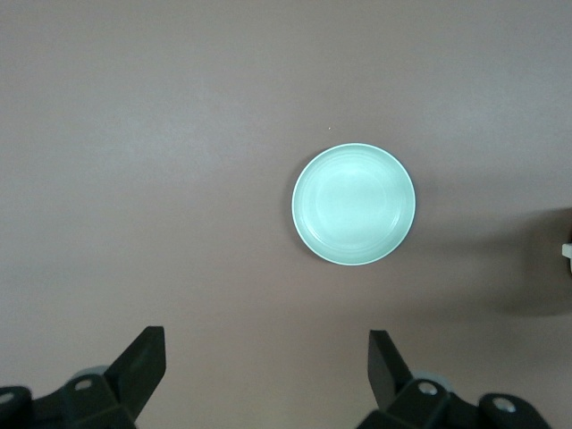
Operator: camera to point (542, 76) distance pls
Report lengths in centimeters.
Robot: It's 50.1 centimeters away.
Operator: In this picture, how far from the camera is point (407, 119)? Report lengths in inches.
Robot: 20.5 inches from the camera.
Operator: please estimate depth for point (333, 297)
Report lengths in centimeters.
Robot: 56.1 centimeters from the camera.
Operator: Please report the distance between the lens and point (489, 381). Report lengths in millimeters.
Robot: Looks like 572 millimeters.
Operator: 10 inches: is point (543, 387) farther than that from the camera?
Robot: yes
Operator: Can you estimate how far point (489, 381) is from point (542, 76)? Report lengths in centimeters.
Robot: Roughly 48.3 centimeters in a straight line.
